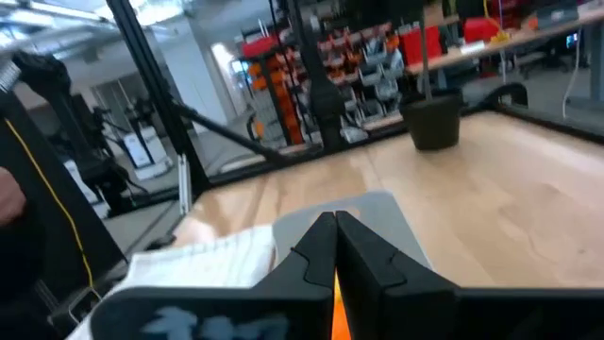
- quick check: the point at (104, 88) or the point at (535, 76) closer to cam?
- The point at (535, 76)
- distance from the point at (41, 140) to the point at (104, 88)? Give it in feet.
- 10.7 feet
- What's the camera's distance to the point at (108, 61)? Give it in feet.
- 15.7 feet
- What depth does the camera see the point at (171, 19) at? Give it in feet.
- 15.8 feet
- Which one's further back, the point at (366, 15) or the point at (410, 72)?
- The point at (410, 72)
